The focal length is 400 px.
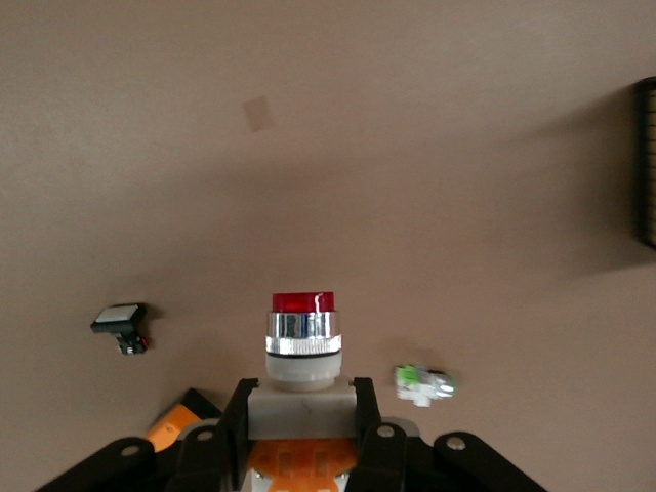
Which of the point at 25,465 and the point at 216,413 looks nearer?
the point at 216,413

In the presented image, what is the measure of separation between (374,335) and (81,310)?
35.0 centimetres

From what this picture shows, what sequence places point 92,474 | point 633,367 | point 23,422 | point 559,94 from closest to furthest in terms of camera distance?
point 92,474 → point 559,94 → point 633,367 → point 23,422

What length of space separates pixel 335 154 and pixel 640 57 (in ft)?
0.922

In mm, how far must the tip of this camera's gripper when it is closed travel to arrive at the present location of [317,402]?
27

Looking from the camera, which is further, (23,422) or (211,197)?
(23,422)

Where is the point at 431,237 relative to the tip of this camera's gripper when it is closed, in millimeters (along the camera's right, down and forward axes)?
(114, -76, 250)

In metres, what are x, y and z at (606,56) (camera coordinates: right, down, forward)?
(0.243, -0.171, 0.349)

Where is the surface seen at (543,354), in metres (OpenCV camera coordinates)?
(0.245, 0.119, 0.454)

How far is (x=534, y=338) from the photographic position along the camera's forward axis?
1.470ft

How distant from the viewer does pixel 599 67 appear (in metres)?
0.351

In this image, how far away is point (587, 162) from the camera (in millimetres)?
380

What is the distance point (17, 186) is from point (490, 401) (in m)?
0.590

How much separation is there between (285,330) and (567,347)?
422mm

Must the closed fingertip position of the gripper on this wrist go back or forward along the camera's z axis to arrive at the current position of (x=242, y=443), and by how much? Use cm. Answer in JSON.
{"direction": "back", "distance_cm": 3.1}

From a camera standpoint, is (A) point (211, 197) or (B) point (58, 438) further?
(B) point (58, 438)

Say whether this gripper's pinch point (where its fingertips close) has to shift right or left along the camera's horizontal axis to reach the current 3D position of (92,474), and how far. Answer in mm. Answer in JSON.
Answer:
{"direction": "left", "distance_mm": 49}

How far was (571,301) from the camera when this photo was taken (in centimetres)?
43.0

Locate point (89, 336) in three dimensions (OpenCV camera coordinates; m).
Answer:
(-0.296, 0.106, 0.484)

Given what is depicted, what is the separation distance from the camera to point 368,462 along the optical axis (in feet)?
0.324

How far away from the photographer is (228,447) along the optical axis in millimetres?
115

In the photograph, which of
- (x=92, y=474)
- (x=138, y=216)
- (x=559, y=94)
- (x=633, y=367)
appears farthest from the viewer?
(x=633, y=367)

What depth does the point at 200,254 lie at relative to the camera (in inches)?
17.18

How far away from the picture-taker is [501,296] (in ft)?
1.419

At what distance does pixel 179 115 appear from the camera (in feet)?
1.270

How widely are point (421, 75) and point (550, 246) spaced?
0.219 m

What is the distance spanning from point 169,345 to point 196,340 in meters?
0.035
